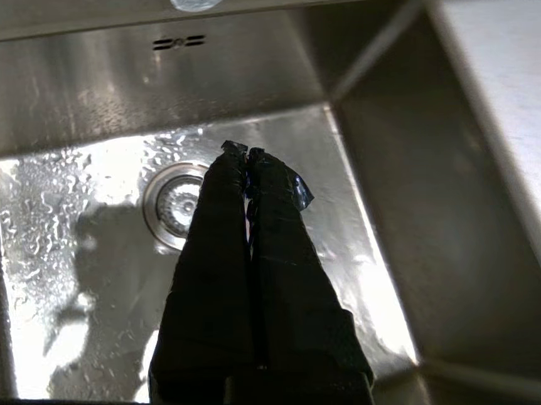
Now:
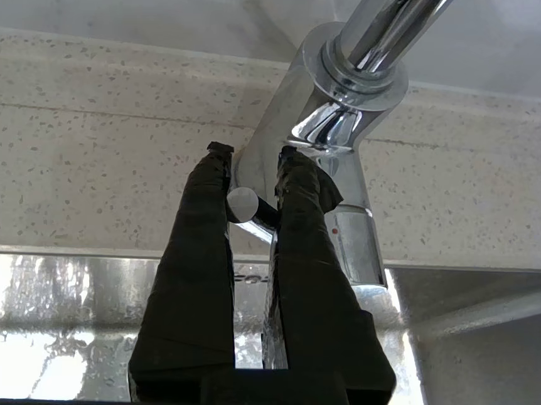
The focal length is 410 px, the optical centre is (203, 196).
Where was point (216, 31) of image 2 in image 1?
out of view
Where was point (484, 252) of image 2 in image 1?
out of view
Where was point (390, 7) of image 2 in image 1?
out of view
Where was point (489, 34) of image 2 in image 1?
out of view
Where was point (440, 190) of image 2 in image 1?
out of view
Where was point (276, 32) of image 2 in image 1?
out of view
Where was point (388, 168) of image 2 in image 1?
out of view
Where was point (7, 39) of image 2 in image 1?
out of view
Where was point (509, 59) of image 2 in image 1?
out of view
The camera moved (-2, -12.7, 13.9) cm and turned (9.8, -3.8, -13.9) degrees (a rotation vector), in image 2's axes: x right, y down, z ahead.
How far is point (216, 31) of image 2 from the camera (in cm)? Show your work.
Same point in image 1: out of view, so can't triangulate
Depth ≈ 20.5 cm
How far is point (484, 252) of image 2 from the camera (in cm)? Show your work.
Same point in image 1: out of view, so can't triangulate
Depth ≈ 24.5 cm
